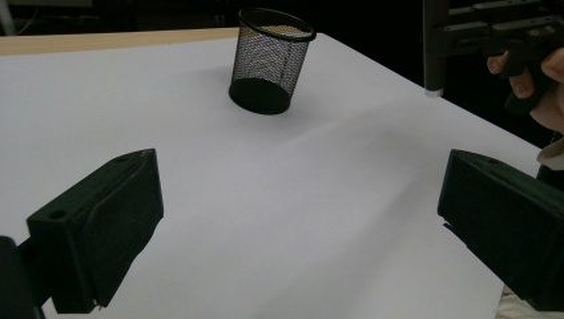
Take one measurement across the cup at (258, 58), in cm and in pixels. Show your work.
True span ≈ 7.6 cm
Endpoints: (236, 51), (300, 72)
Apparent span = √((300 - 236)² + (72 - 51)²) = 67 px
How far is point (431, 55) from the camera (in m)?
0.25
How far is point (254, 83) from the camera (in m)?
0.33
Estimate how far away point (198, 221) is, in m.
0.22
